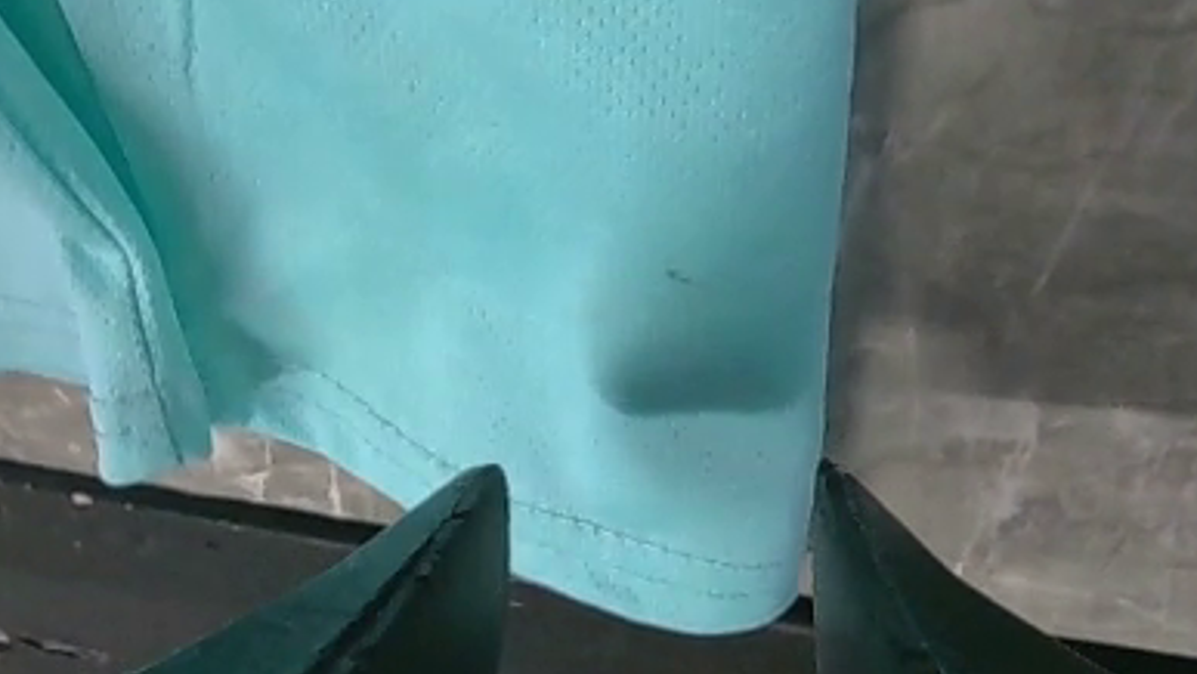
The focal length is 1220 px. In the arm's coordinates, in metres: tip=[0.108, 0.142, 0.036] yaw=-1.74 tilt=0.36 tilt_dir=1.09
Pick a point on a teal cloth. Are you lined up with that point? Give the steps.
Teal cloth: at (298, 26)
Spot straight below the gripper: (694, 419)
Offset right in the picture ≈ -0.050 m
Offset up in the picture ≈ 0.046 m
Picture right, in the arm's axes = (cos(yaw), sin(yaw)) = (cos(-1.74), sin(-1.74)) = (-0.168, -0.986)
Picture up, in the arm's axes = (-sin(yaw), cos(yaw)) = (0.986, -0.168)
Move = offset right × picture right + offset up × picture up = -0.050 × (-0.168, -0.986) + 0.046 × (0.986, -0.168) = (0.054, 0.042) m
New position = tip + move = (0.108, 0.142) + (0.054, 0.042) = (0.162, 0.184) m
Distance to move = √(0.054² + 0.042²) = 0.068 m
Lined up (within 0.02 m)? 0.068 ≥ 0.02, so no
